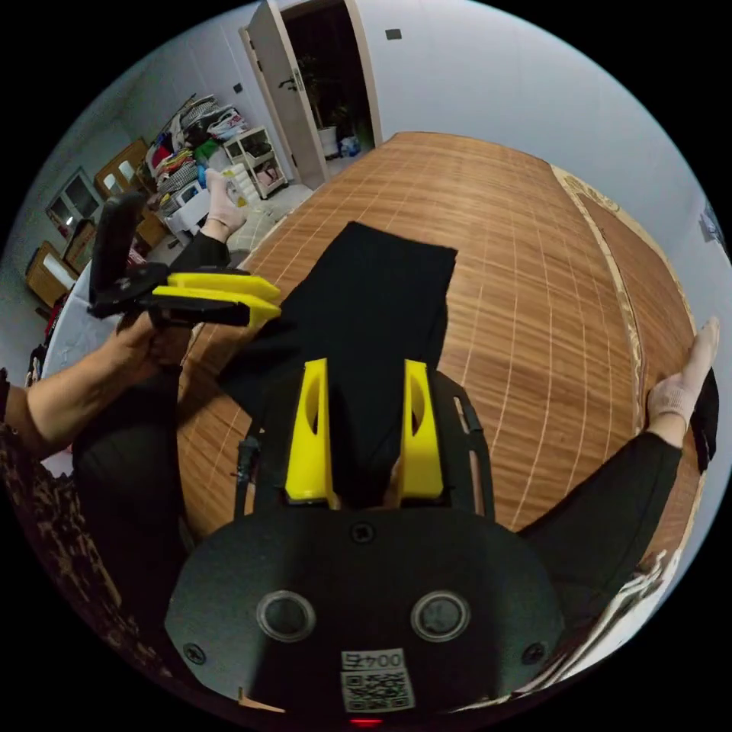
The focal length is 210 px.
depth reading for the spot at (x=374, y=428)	8.7 in.
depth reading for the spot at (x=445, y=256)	11.4 in.
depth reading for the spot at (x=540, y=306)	9.7 in.
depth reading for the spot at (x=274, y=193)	62.7 in.
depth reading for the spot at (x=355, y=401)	9.1 in.
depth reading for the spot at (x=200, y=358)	11.4 in.
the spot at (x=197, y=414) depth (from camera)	10.2 in.
